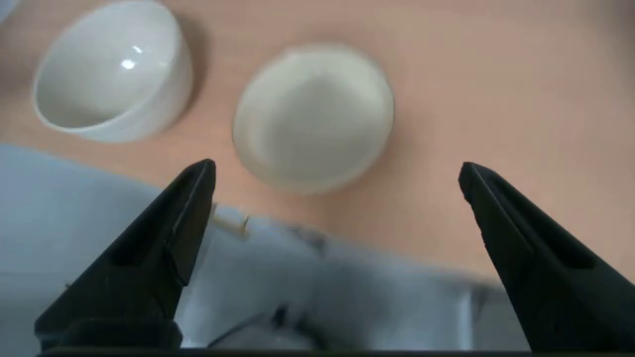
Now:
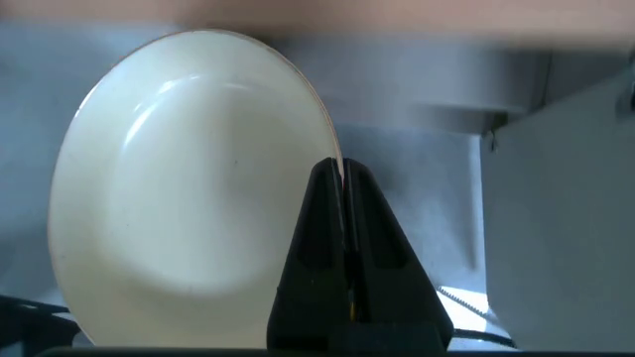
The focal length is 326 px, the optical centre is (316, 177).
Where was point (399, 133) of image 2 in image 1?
[395, 274]
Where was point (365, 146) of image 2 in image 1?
[362, 281]
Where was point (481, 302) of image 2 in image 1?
out of view
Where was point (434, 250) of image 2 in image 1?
out of view
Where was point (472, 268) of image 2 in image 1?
out of view
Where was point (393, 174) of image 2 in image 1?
[386, 314]
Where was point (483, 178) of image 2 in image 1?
[474, 339]
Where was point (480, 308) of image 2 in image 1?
out of view
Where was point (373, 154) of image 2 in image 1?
[369, 290]
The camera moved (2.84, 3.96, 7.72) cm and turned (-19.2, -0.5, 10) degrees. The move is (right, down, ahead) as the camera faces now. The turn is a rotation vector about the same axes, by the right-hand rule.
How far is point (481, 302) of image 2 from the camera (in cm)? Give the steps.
Same point in image 1: out of view, so can't triangulate
Depth ≈ 86.2 cm
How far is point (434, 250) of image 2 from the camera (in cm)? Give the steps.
Same point in image 1: out of view, so can't triangulate
Depth ≈ 89.9 cm
